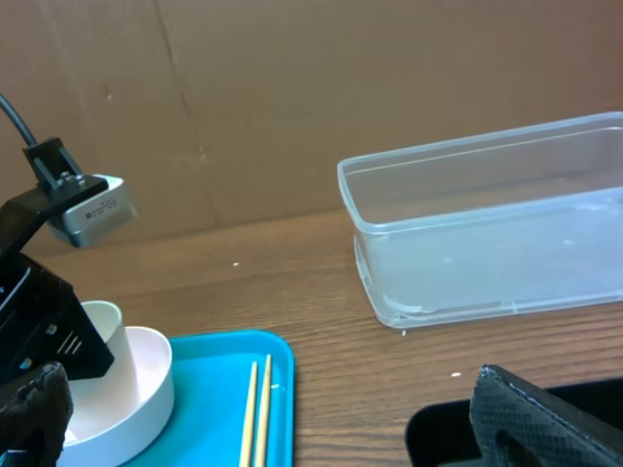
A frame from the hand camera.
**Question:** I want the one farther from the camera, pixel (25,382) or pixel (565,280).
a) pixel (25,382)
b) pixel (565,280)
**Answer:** b) pixel (565,280)

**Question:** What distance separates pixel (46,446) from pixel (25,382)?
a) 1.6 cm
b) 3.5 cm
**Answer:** a) 1.6 cm

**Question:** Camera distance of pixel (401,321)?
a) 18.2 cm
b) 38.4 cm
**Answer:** b) 38.4 cm

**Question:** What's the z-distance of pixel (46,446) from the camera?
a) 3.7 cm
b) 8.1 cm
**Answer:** b) 8.1 cm

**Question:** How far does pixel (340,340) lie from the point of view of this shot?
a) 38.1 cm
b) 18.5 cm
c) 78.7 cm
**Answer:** a) 38.1 cm

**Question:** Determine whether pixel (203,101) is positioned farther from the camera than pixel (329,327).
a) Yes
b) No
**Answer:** a) Yes

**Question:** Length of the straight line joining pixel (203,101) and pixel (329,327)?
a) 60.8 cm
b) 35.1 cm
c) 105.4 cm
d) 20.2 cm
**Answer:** b) 35.1 cm

